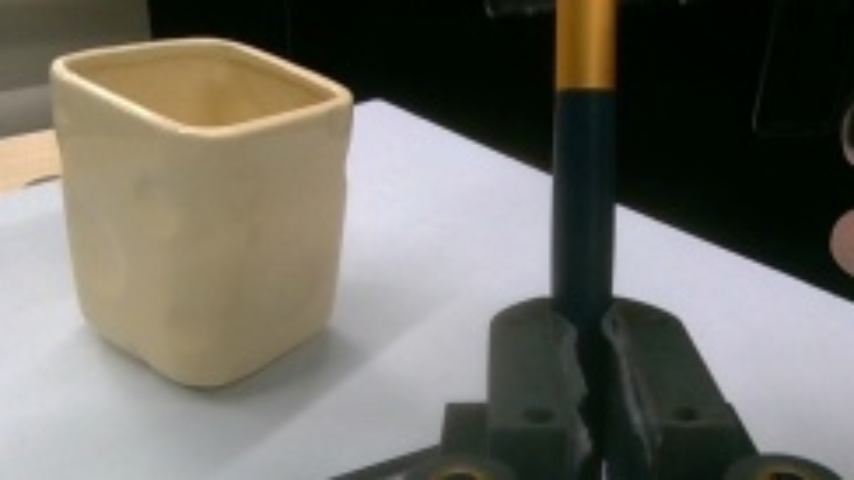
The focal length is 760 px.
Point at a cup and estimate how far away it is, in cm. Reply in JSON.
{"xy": [148, 120], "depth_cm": 23.3}
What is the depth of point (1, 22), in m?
1.355
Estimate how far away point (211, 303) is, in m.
0.267
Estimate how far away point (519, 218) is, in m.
0.482
